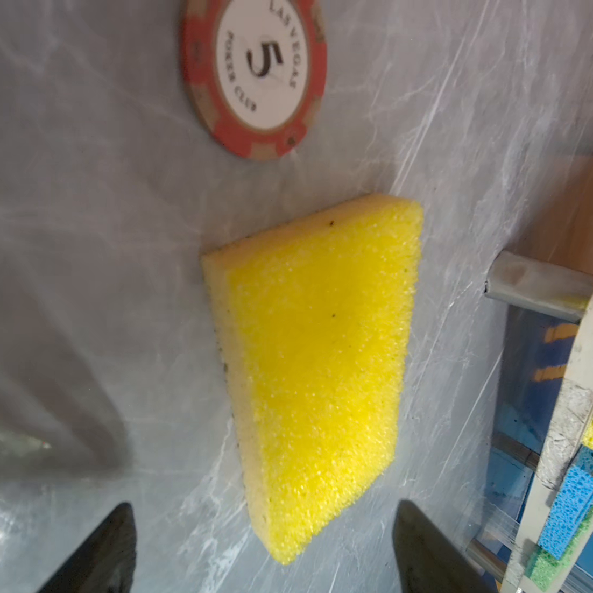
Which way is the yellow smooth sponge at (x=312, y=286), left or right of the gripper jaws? Right
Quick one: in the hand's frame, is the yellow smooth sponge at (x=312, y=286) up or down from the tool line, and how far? Up by 5.1 centimetres
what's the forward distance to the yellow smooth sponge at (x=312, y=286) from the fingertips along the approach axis 2.8 centimetres
